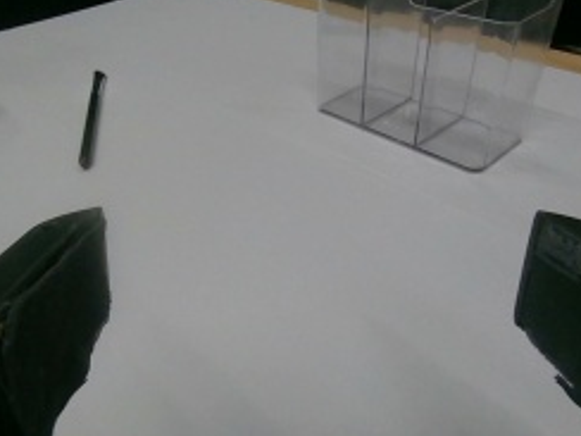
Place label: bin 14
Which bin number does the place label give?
The label gives bin 14.
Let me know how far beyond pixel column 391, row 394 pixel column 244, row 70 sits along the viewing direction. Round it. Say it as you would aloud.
Twenty-five centimetres
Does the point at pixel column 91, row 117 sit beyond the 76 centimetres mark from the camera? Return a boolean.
False
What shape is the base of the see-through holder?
Its base is roughly rectangular with rounded corners.
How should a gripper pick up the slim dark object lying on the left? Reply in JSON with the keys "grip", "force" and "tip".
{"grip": "pinch across its narrow width near the middle", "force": "light to moderate", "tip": "line the fingers up on either side of it before closing so it doesn't roll away"}
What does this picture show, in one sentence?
A robot gripper's two dark fingers are open over a white surface that holds a clear divided container and a slim dark pen-like object.
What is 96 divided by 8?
96 divided by 8 is 12.
